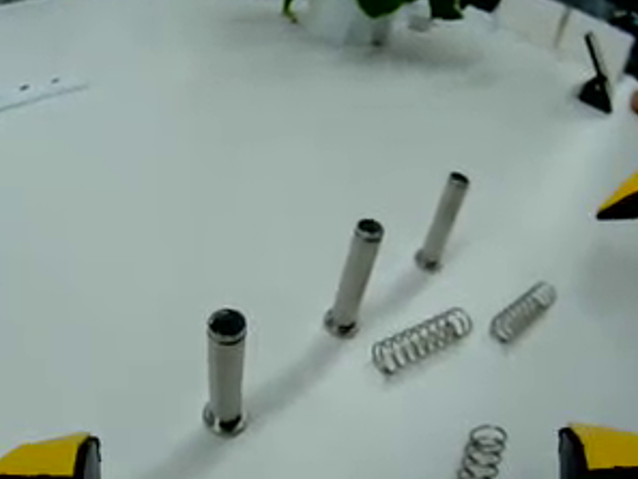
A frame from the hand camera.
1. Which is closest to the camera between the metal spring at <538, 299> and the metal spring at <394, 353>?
The metal spring at <394, 353>.
